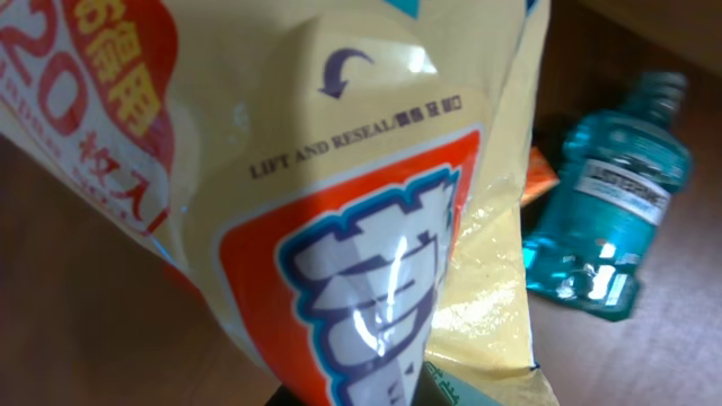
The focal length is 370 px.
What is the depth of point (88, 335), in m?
0.267
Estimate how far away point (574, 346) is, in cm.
26.8
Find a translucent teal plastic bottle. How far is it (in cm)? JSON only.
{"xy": [625, 169], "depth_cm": 24.0}
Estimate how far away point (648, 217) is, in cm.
23.8
